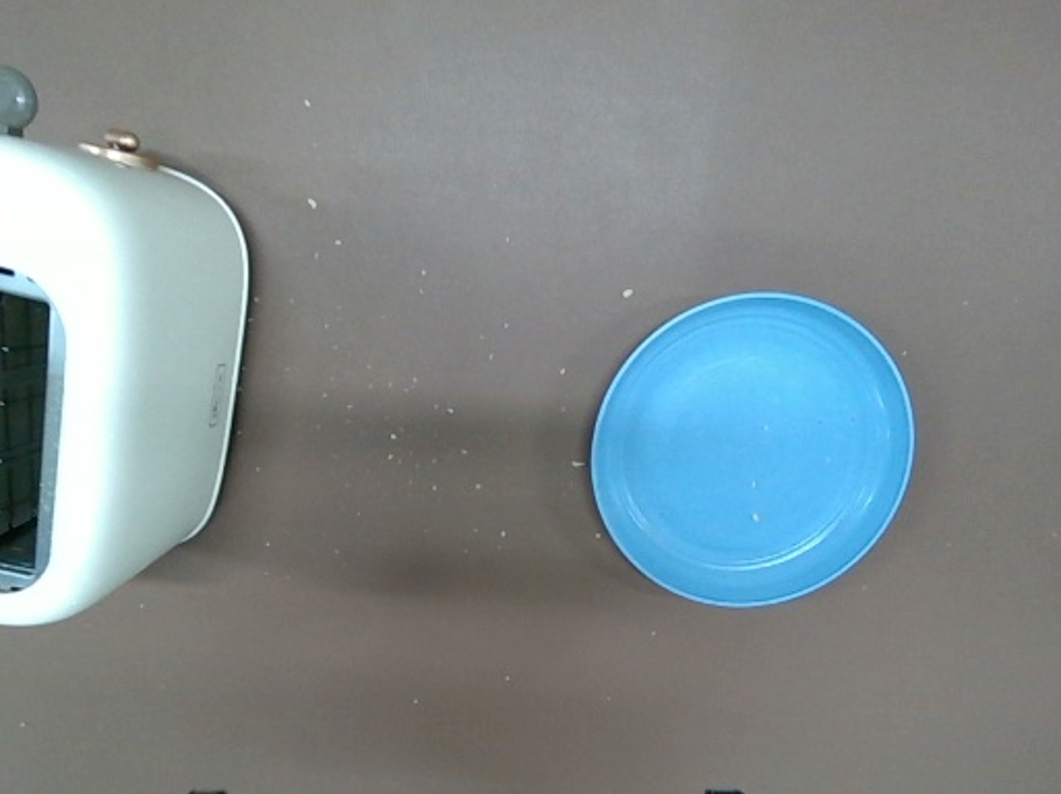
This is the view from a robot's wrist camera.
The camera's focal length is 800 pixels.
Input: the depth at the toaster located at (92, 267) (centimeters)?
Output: Approximately 33.3 centimeters.
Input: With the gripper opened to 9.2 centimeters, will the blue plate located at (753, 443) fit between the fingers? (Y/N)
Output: N.
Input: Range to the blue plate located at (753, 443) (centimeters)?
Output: Roughly 50.9 centimeters.
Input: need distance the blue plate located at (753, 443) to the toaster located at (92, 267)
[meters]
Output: Roughly 0.377 meters.
